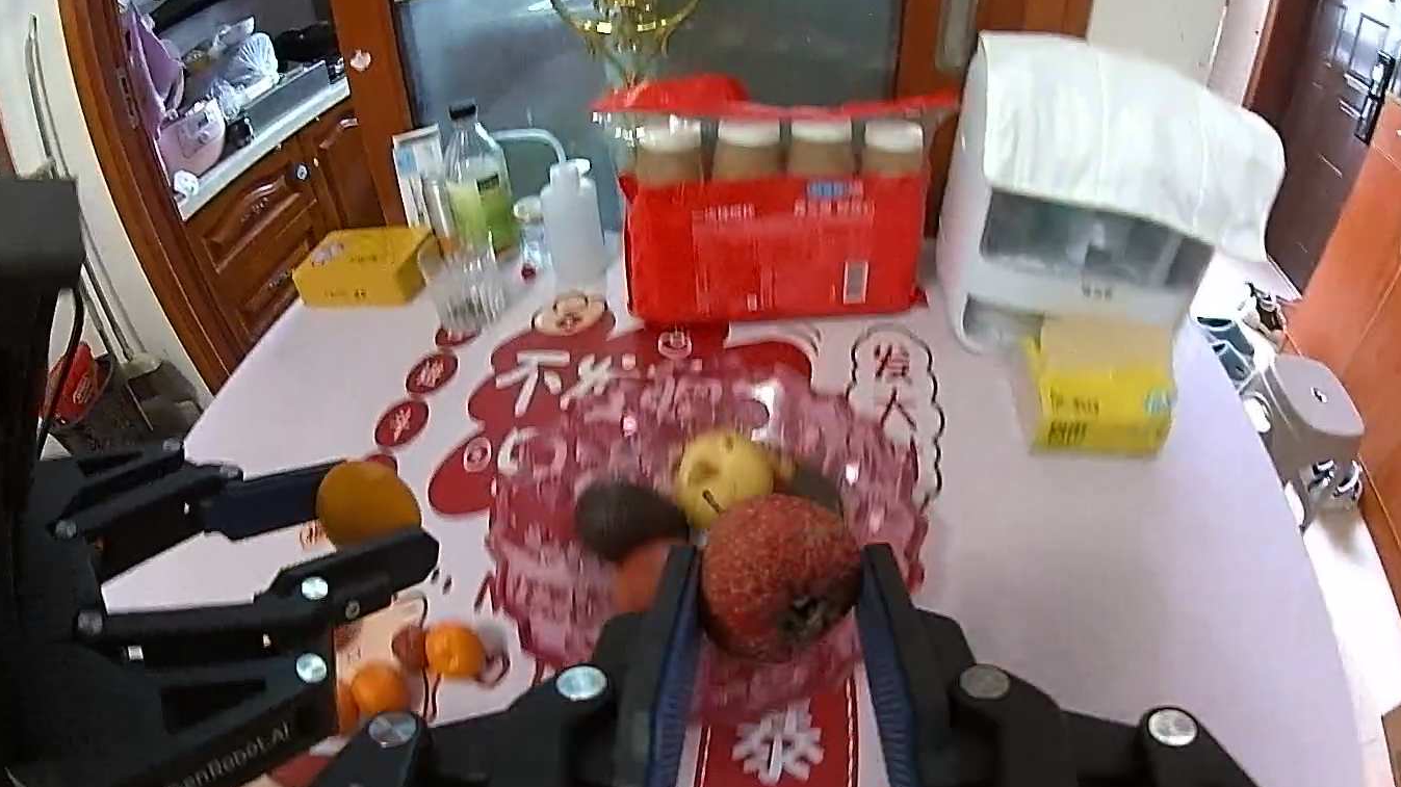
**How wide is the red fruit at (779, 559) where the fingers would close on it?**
Roughly 2.8 cm.

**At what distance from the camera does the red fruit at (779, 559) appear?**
The depth is 10.8 cm.

